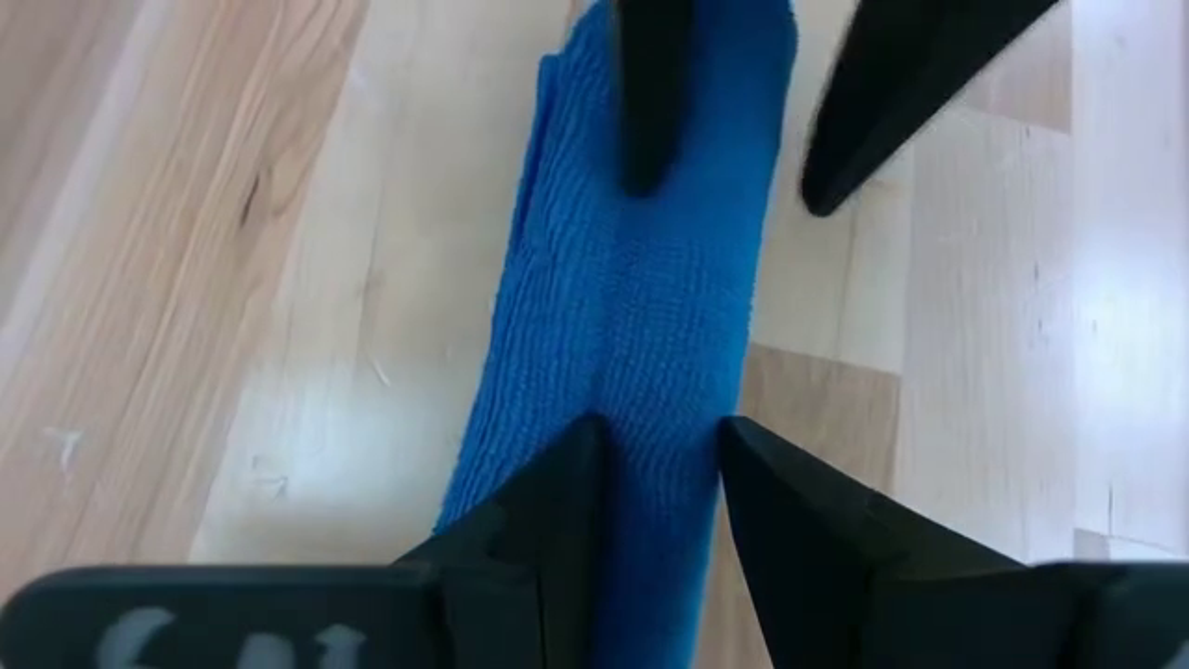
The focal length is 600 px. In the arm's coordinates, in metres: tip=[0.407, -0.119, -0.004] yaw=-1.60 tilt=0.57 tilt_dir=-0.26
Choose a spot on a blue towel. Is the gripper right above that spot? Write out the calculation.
Blue towel: pixel (628, 270)
Where the gripper would land: (655, 446)
Error right in the image ≈ -0.007 m
Error up in the image ≈ 0.029 m
Image right, in the arm's axes = (cos(yaw), sin(yaw)) = (cos(-1.60), sin(-1.60)) = (-0.029, -1.000)
Image up, in the arm's axes = (-sin(yaw), cos(yaw)) = (1.000, -0.029)
Move = error right × image right + error up × image up = -0.007 × (-0.029, -1.000) + 0.029 × (1.000, -0.029) = (0.029, 0.006) m
Goal = tip + move = (0.407, -0.119) + (0.029, 0.006) = (0.436, -0.113) m
Distance to move = √(0.029² + 0.006²) = 0.030 m
Lined up (within 0.02 m)? 0.030 ≥ 0.02, so no
